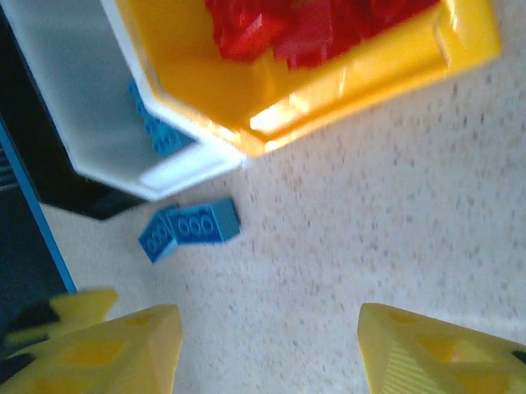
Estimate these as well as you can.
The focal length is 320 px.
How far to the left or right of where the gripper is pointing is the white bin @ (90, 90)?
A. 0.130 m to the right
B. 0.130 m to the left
B
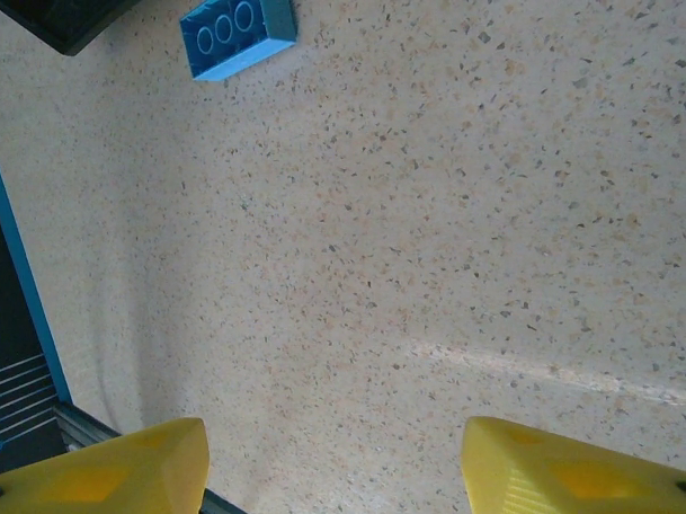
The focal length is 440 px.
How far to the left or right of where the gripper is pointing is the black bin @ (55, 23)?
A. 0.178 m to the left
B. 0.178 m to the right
A
